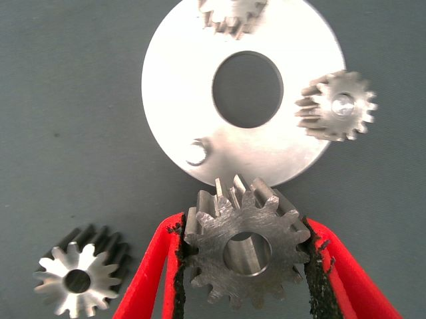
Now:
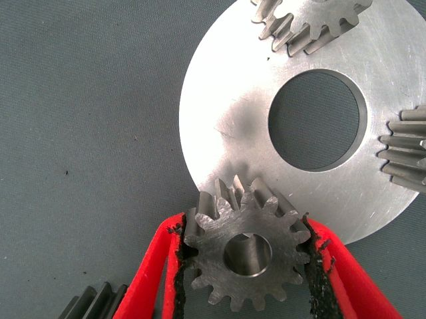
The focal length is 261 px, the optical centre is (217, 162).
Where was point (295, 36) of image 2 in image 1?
[221, 26]
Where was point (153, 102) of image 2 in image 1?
[123, 78]
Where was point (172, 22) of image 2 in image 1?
[135, 17]
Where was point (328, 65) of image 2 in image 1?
[251, 47]
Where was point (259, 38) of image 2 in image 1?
[202, 28]
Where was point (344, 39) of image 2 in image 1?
[261, 28]
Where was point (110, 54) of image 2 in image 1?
[89, 42]
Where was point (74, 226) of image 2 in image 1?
[63, 178]
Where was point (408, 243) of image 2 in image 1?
[325, 183]
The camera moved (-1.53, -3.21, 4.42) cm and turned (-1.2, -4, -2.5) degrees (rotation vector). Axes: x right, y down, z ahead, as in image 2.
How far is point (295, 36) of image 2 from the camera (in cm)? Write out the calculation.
Same point in image 1: (221, 26)
Lens distortion: small
With the camera's turn undone = (221, 26) rotated by (1.2, 4, 2.5) degrees = (246, 19)
Disparity in x = 246 - 295 = -49 px
Pixels from centre = 246 - 217 = 29 px
Depth = (focal length × move right - pixels from centre × move ahead) / disparity = (261 × (-1.53) - 29 × 4.42) / (-49) = (-399.33 - 128.18) / (-49) = -527.51 / (-49) = 10.8 cm
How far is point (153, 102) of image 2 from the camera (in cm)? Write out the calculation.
Same point in image 1: (123, 78)
Lens distortion: small
With the camera's turn undone = (123, 78) rotated by (1.2, 4, 2.5) degrees = (146, 70)
Disparity in y = 70 - 102 = -32 px
Pixels from centre = 70 - 162 = -92 px
Depth = (focal length × move down - pixels from centre × move ahead) / disparity = (261 × (-3.21) - (-92) × 4.42) / (-32) = (-837.81 - (-406.64)) / (-32) = -431.17 / (-32) = 13.5 cm
